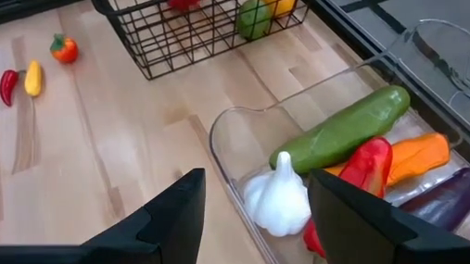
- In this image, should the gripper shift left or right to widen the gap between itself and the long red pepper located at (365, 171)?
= left
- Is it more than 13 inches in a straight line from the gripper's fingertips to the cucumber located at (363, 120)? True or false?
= False
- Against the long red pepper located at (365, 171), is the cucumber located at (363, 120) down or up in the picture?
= up
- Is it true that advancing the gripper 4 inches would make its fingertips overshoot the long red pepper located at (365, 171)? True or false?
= False
